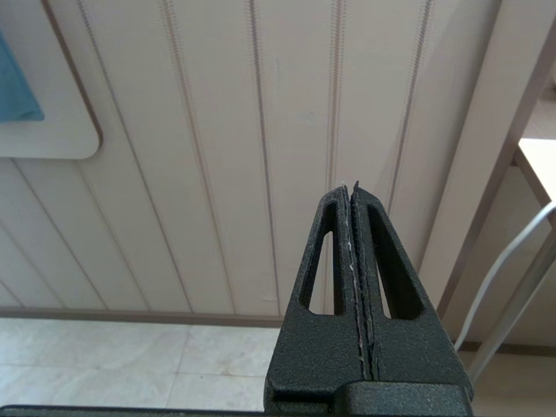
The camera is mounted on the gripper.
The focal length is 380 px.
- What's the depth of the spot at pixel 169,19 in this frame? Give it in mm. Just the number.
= 527
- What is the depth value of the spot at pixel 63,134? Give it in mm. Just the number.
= 640
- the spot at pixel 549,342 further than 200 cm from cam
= no
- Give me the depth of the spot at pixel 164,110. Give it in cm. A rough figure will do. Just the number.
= 61
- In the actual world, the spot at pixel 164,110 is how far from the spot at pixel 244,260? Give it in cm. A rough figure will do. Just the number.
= 36
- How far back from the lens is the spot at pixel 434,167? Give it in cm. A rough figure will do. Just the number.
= 63
